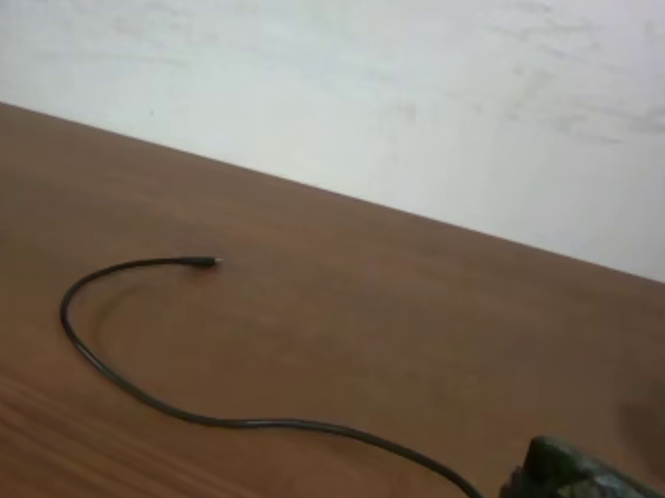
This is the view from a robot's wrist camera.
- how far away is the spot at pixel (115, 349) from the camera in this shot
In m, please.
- 0.368 meters
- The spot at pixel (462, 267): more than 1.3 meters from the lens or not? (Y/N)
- N
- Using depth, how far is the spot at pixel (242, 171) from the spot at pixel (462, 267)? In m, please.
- 0.244 meters
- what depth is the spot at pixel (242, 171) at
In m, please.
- 0.650 meters
